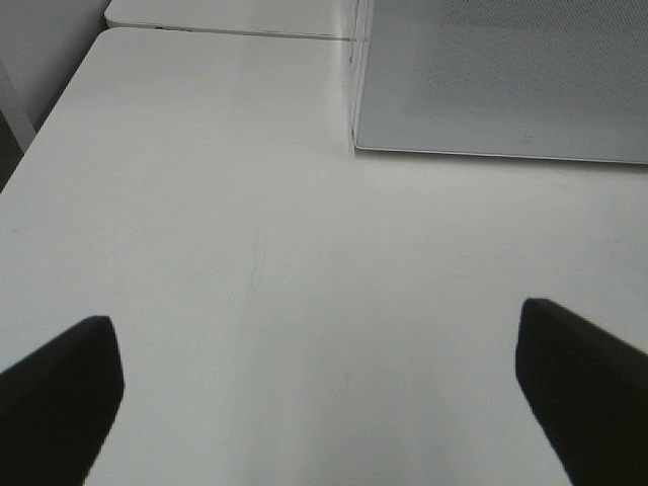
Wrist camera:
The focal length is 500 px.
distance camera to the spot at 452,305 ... 17.8 in
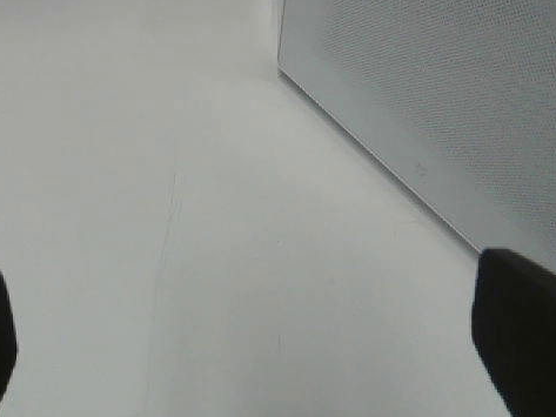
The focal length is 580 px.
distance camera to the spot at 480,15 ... 13.6 in
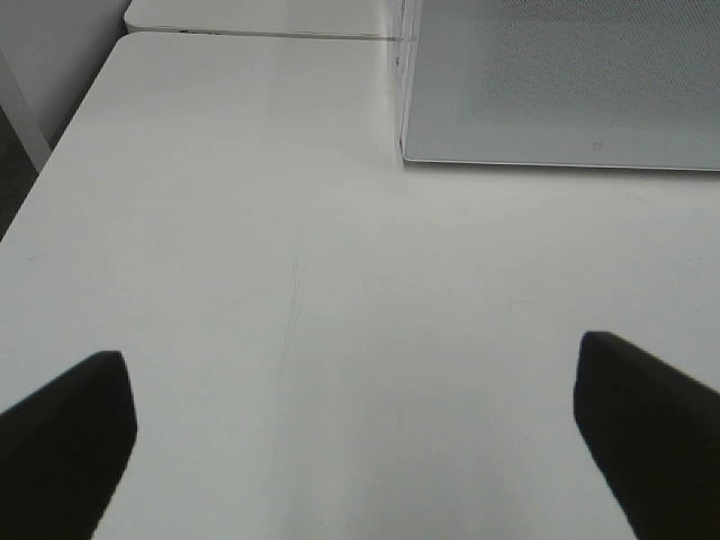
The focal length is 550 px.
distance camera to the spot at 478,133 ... 20.2 in
